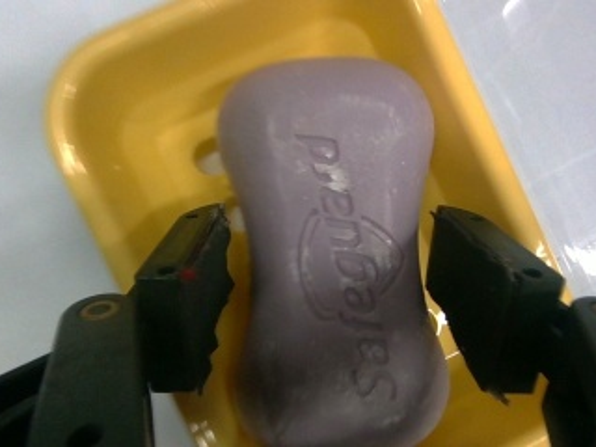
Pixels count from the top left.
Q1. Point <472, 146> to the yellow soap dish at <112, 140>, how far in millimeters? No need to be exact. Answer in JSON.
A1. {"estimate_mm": 84}

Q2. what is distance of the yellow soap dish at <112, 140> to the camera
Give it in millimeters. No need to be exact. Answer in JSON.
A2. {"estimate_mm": 96}

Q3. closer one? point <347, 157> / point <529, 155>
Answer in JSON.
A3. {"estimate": "point <347, 157>"}

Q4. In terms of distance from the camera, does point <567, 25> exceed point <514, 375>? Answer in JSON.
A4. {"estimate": true}

